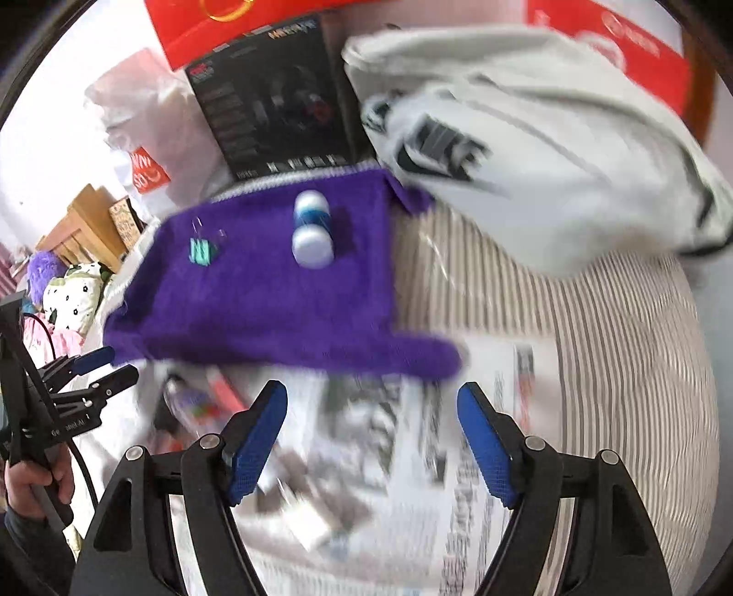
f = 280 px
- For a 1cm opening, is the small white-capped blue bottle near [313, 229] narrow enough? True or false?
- false
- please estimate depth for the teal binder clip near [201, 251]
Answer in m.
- approx. 0.292m
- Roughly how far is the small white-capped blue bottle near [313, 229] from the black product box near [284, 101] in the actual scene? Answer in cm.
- approx. 20.6cm
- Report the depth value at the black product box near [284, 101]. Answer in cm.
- approx. 27.3cm
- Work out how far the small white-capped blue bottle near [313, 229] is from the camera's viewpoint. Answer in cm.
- approx. 24.0cm
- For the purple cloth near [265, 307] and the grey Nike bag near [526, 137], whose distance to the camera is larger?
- the purple cloth
